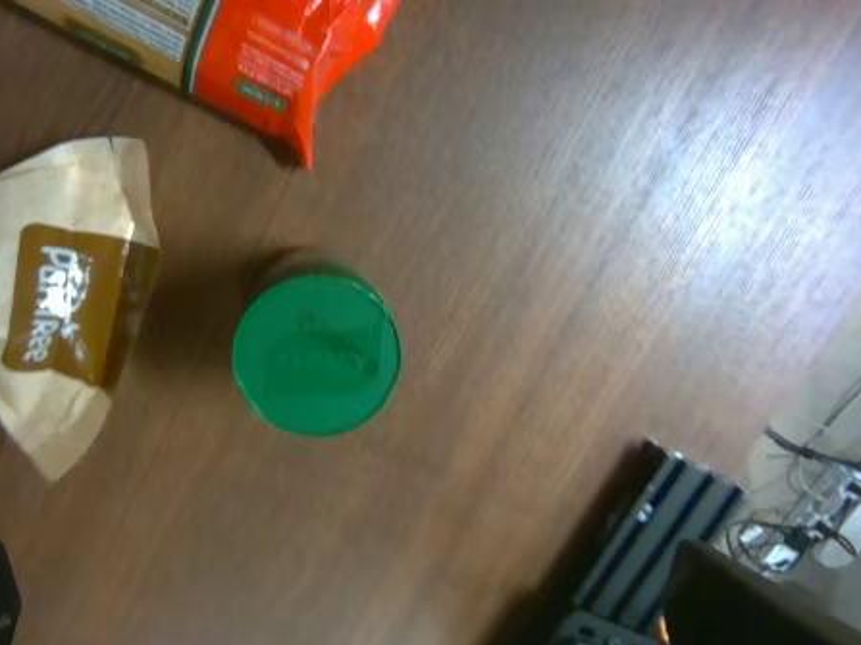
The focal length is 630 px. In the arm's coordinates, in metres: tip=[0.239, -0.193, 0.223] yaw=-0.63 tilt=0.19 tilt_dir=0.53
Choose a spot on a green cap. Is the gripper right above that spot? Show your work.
Green cap: pixel (316, 345)
Where the gripper would land: (319, 336)
Error right in the image ~ -0.001 m
Error up in the image ~ -0.003 m
Image right, in the arm's axes = (cos(yaw), sin(yaw)) = (cos(-0.63), sin(-0.63)) = (0.808, -0.589)
Image up, in the arm's axes = (-sin(yaw), cos(yaw)) = (0.589, 0.808)
Move = error right * image right + error up * image up = -0.001 * (0.808, -0.589) + (-0.003) * (0.589, 0.808) = (-0.003, -0.002) m
Target = tip + move = (0.239, -0.193) + (-0.003, -0.002) = (0.236, -0.195) m
Length of the move = sqrt((-0.003)**2 + (-0.002)**2) = 0.004 m
Lined up (within 0.02 m)? 0.004 < 0.02, so yes
